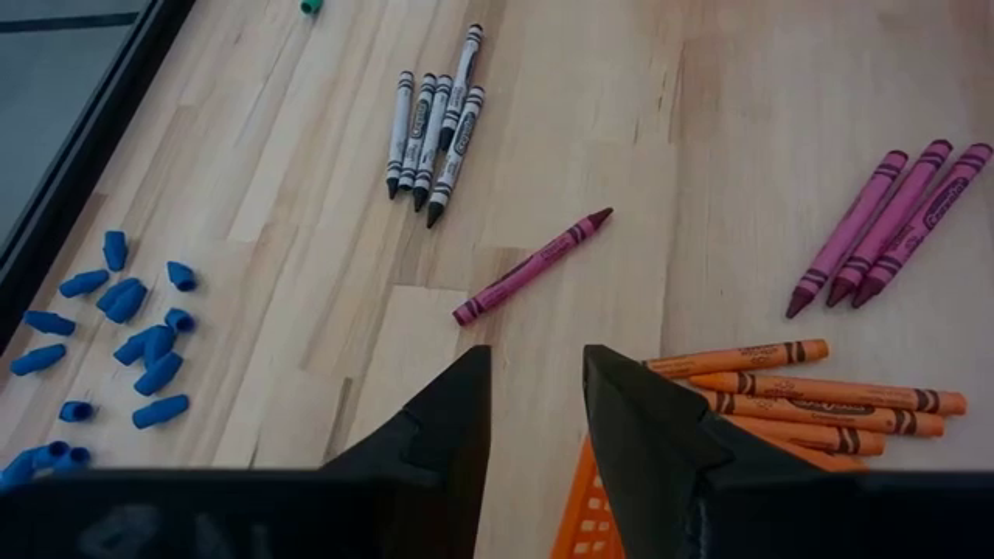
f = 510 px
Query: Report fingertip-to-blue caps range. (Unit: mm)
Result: 290 mm away.
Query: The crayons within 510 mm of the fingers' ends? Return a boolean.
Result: true
